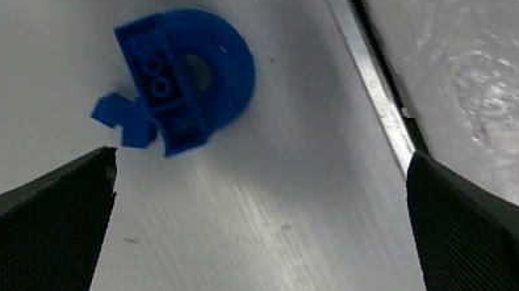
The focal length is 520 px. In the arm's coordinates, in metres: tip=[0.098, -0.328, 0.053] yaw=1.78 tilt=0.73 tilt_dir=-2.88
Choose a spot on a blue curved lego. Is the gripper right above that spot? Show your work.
Blue curved lego: pixel (171, 106)
Where the gripper would land: (270, 127)
Gap right in the image ≈ -0.032 m
Gap up in the image ≈ 0.011 m
Image right, in the arm's axes = (cos(yaw), sin(yaw)) = (cos(1.78), sin(1.78)) = (-0.208, 0.978)
Image up, in the arm's axes = (-sin(yaw), cos(yaw)) = (-0.978, -0.208)
Move = gap right × image right + gap up × image up = -0.032 × (-0.208, 0.978) + 0.011 × (-0.978, -0.208) = (-0.004, -0.034) m
New position = tip + move = (0.098, -0.328) + (-0.004, -0.034) = (0.094, -0.362) m
Length of the move = √((-0.004)² + (-0.034)²) = 0.034 m
Lined up (within 0.02 m)? 0.034 ≥ 0.02, so no
